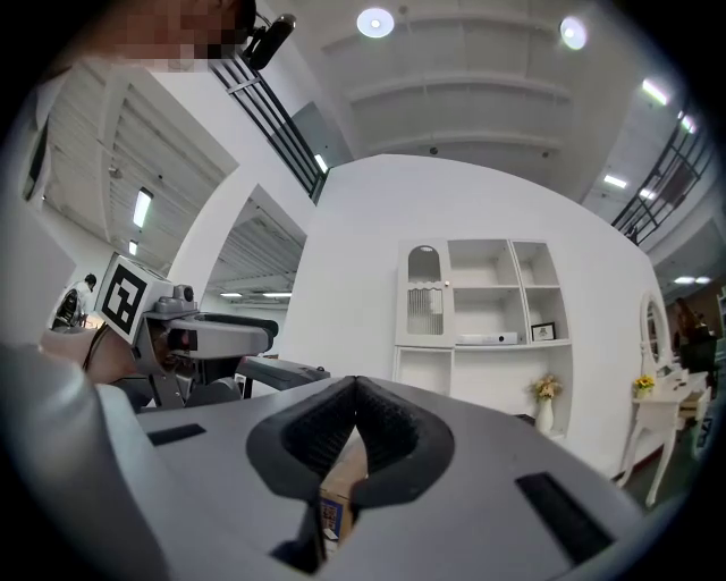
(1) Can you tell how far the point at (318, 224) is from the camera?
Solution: Maybe 181.7 cm.
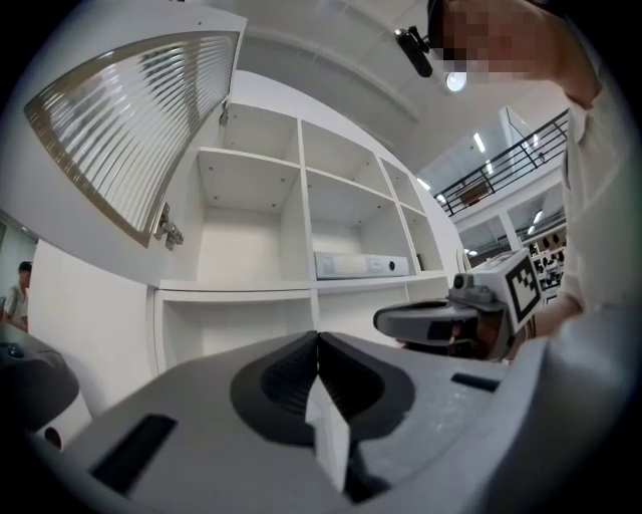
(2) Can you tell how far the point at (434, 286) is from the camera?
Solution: Maybe 65.0 cm.
